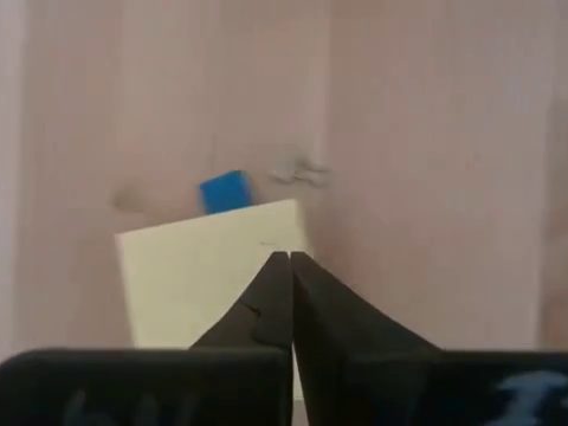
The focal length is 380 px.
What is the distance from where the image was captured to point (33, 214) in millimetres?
172

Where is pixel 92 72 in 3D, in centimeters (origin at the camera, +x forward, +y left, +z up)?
(17.1, 8.8, 6.5)

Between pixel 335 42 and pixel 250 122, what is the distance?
0.05 meters

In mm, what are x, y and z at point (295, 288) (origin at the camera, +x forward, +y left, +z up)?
(86, -2, -17)

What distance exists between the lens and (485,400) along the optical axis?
0.04 m

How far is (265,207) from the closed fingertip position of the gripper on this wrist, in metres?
0.05

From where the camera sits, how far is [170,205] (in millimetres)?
171

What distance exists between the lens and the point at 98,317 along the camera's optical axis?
172 mm

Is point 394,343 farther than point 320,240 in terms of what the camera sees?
No

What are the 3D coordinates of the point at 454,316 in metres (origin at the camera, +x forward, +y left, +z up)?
(0.170, -0.072, -0.044)

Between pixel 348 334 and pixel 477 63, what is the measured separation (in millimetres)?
150

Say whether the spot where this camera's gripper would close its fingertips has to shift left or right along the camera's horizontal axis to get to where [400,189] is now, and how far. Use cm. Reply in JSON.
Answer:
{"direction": "right", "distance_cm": 4.8}

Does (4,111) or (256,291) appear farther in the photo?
(4,111)

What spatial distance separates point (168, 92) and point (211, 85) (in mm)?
20

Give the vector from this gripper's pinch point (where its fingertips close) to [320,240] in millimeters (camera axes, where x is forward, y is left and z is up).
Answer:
(61, -13, 6)

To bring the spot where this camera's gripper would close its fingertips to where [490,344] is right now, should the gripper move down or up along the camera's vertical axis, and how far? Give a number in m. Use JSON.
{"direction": "down", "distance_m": 0.037}

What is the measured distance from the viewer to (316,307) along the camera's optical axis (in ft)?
0.25

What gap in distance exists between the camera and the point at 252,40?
17.0 centimetres

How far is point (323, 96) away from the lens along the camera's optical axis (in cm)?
17.0

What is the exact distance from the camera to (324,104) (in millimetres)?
170

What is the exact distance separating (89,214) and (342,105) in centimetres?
12.4

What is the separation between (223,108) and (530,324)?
160 millimetres

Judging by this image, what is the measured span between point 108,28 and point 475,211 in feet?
0.59

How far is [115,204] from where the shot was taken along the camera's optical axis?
0.562 ft

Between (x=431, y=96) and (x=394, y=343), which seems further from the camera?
(x=431, y=96)
